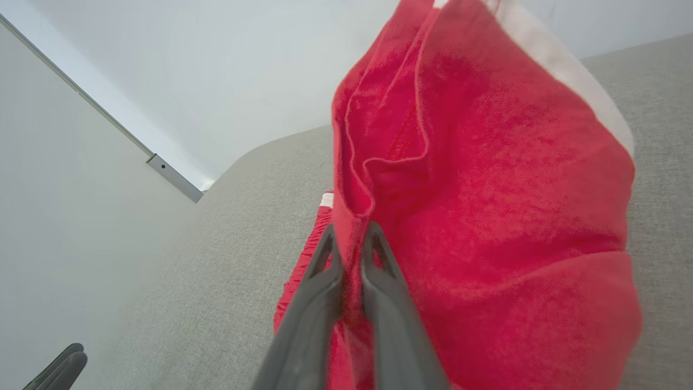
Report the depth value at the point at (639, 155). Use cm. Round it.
Estimated at 17cm.
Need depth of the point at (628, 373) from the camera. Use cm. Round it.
Looks like 11cm.
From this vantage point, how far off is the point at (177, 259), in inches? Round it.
That's 17in.
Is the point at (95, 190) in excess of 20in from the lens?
Yes.
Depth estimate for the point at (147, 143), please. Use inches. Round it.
It's 41in away.
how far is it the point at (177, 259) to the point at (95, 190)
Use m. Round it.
Somewhere around 0.72m.
